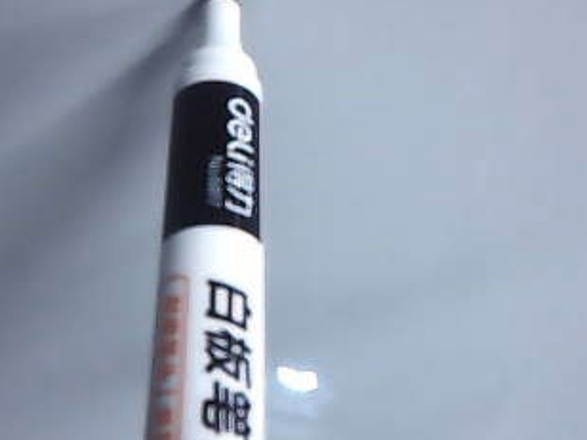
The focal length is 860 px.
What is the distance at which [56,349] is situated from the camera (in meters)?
0.266

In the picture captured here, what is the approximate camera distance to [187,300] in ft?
0.386

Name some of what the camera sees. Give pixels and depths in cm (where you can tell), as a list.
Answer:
- whiteboard (578,132)
- marker pen (206,319): 11.7 cm

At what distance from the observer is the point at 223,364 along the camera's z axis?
114 millimetres

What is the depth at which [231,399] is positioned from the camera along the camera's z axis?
0.111m

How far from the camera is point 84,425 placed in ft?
0.914
